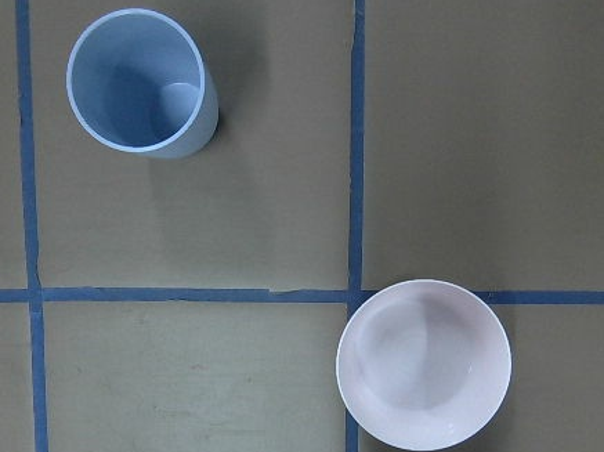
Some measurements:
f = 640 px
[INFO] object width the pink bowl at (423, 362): 5 inches
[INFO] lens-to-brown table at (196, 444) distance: 19 inches
